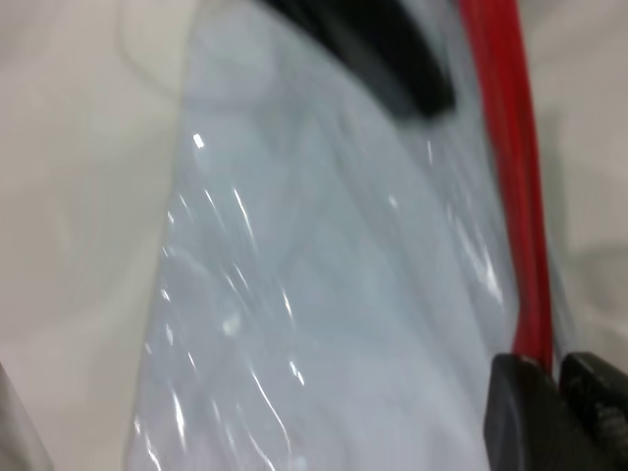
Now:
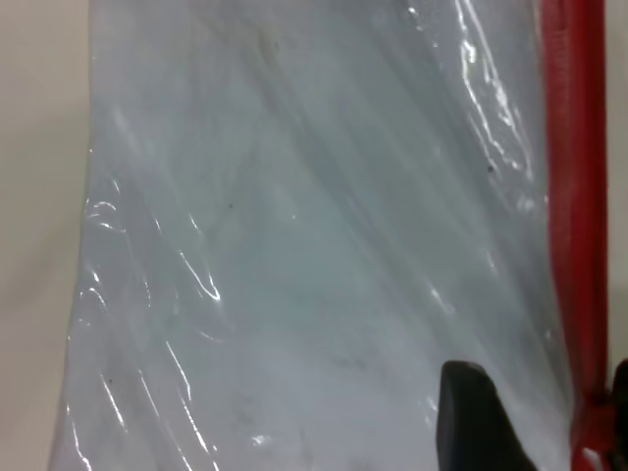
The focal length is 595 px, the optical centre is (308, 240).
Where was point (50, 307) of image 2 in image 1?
[125, 278]
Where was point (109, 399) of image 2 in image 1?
[187, 354]
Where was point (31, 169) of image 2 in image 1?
[91, 156]
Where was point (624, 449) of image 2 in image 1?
on the gripper
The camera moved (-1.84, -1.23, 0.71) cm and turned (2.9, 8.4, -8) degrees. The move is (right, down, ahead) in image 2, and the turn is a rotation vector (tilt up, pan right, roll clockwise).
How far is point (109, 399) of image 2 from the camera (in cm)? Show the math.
Same point in image 1: (187, 354)
Lens distortion: small
Corrected for the turn = (187, 354) rotated by (-2.9, -8.4, 8) degrees = (73, 366)
Disparity in x = 73 - 109 = -36 px
Pixels from centre = 73 - 308 = -235 px
Depth = (focal length × move right - pixels from centre × move ahead) / disparity = (595 × (-1.84) - (-235) × 0.71) / (-36) = (-1094.8 - (-166.85)) / (-36) = -927.95 / (-36) = 25.8 cm
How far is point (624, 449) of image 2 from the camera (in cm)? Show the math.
Same point in image 1: it moves with the camera, so can't triangulate
Estimated depth ≈ 12.0 cm
